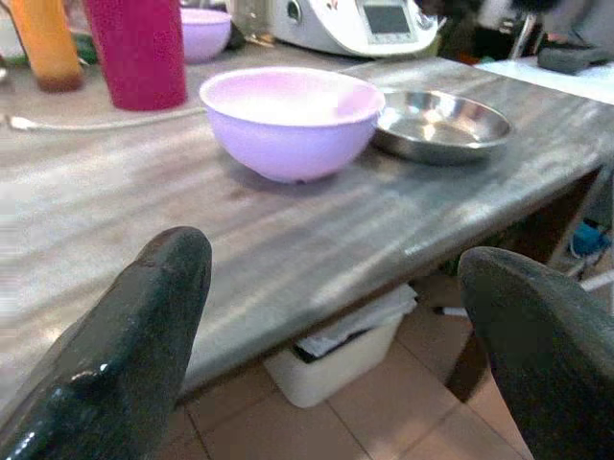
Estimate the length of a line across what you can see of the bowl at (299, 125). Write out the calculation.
Actual span ~ 11.8 cm
Edges: (211, 125), (374, 125)
Span in the image = 374 - 211 = 163 px
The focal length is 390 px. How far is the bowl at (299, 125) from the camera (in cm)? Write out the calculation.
Distance from the camera = focal length * actual span / span in the image = 390 * 11.8 / 163 = 28.2 cm
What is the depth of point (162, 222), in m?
0.26
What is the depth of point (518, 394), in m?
0.08
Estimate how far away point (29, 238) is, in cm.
24.0
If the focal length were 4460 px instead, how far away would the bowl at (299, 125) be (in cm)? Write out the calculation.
Distance from the camera = focal length * actual span / span in the image = 4460 * 11.8 / 163 = 322.9 cm
